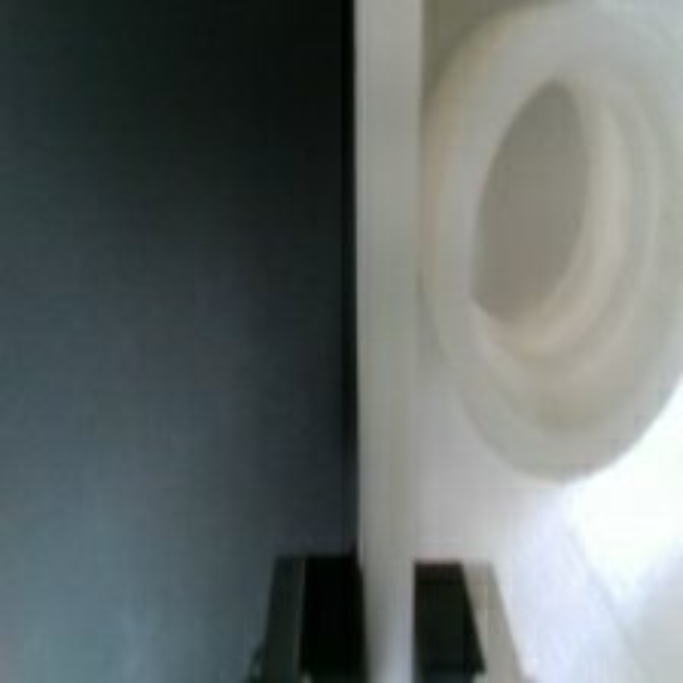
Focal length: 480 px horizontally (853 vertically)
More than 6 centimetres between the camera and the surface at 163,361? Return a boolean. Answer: True
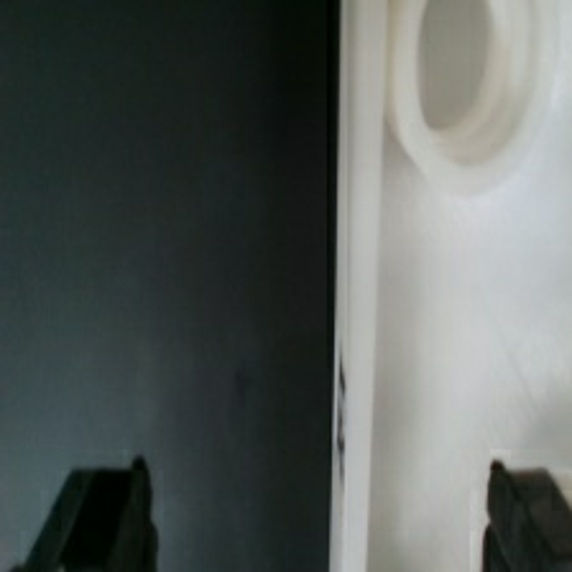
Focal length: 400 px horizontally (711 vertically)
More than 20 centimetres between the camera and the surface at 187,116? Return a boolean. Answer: False
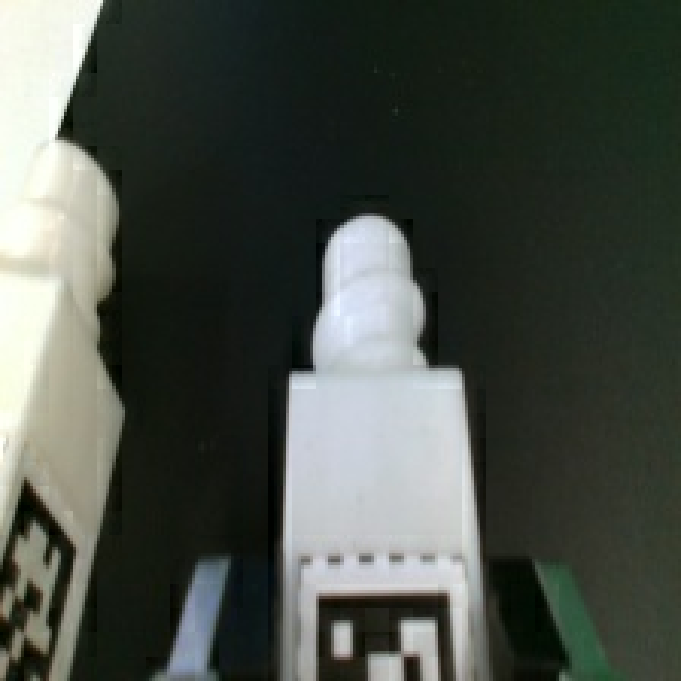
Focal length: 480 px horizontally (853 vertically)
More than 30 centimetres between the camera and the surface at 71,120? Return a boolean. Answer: False
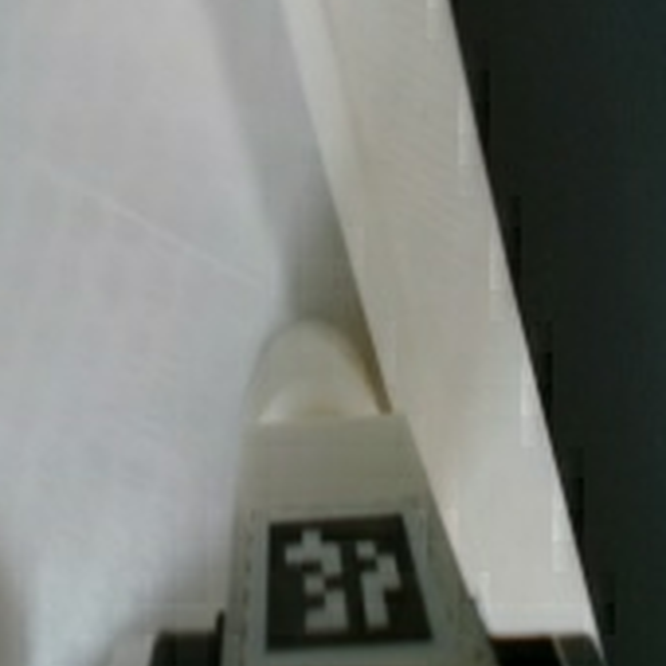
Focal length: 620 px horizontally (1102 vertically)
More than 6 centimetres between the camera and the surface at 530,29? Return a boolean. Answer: True
